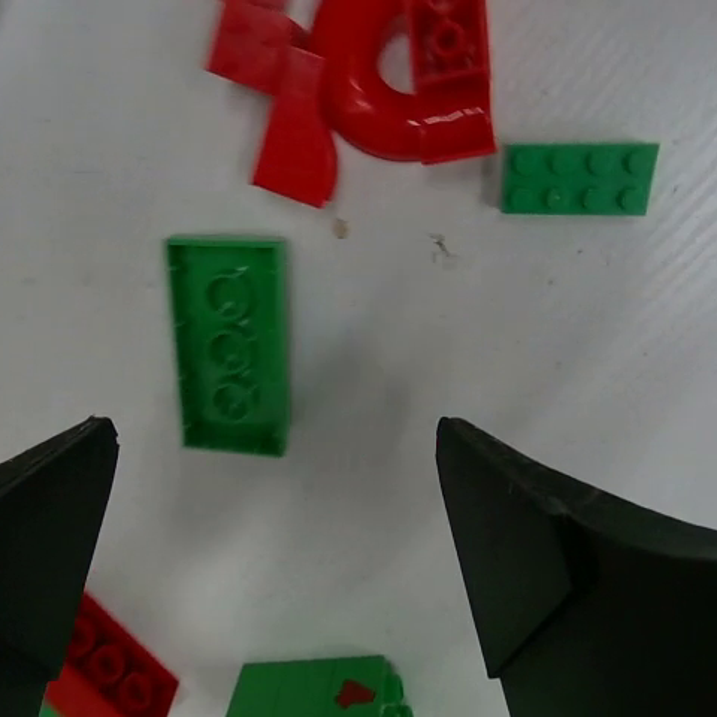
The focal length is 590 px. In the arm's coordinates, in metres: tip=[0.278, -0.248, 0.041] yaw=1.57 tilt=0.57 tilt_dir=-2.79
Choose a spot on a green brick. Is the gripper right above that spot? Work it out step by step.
Green brick: at (604, 179)
Where the gripper would land: (291, 394)
Gap right in the image ≈ 0.073 m
Gap up in the image ≈ 0.061 m
Image right, in the arm's axes = (cos(yaw), sin(yaw)) = (cos(1.57), sin(1.57)) = (0.001, 1.000)
Image up, in the arm's axes = (-sin(yaw), cos(yaw)) = (-1.000, 0.001)
Move = gap right × image right + gap up × image up = 0.073 × (0.001, 1.000) + 0.061 × (-1.000, 0.001) = (-0.061, 0.073) m
Goal = tip + move = (0.278, -0.248) + (-0.061, 0.073) = (0.217, -0.175) m
Length of the move = √((-0.061)² + 0.073²) = 0.095 m
Lined up (within 0.02 m)? 0.095 ≥ 0.02, so no
